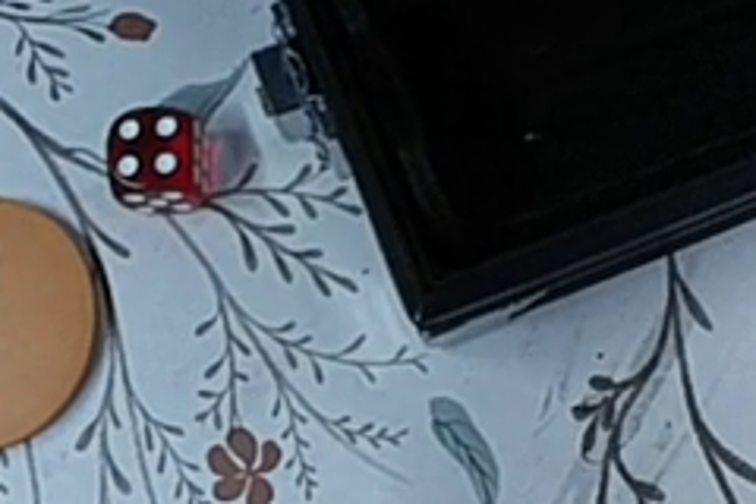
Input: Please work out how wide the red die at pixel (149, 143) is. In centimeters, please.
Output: 1.7
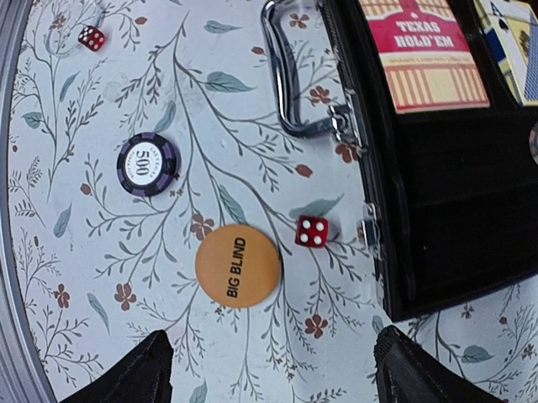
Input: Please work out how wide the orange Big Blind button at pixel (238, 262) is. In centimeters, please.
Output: 4.8
